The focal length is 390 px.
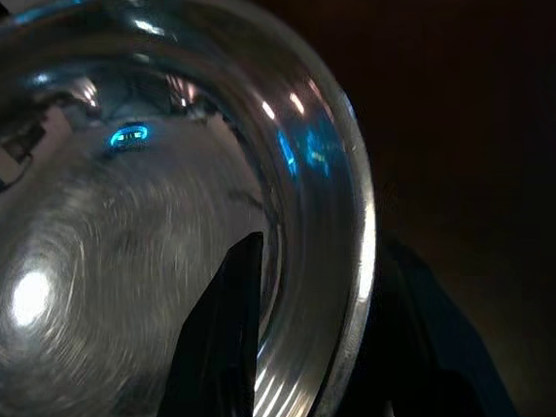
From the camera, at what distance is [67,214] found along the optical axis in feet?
0.474

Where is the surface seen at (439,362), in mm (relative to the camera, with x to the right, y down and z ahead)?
(28, 27, 70)

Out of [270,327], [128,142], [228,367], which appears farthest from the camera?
[128,142]

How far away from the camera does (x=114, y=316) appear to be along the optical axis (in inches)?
4.89

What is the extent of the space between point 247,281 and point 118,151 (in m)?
0.095

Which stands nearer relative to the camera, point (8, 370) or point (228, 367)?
point (228, 367)

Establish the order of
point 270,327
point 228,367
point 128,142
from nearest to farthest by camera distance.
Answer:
point 228,367 < point 270,327 < point 128,142

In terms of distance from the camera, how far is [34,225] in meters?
0.145

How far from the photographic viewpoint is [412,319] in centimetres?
7.7

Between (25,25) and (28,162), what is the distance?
51mm

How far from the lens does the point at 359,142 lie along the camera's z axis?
0.326 feet

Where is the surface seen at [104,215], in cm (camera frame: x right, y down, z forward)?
(-6.3, 0.2, 14.1)

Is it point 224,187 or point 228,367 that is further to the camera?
point 224,187

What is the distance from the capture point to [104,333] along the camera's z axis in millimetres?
123

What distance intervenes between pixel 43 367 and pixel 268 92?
0.366 feet

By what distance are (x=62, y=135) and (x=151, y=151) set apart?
0.127 feet

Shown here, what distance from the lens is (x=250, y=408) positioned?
2.90 inches

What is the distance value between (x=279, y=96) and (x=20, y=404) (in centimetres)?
12.2

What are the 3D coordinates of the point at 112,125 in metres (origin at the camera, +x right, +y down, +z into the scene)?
(-0.066, -0.033, 0.153)

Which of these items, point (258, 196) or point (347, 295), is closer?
point (347, 295)

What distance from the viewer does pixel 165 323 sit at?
4.73 inches

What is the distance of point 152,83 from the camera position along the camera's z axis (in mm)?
147
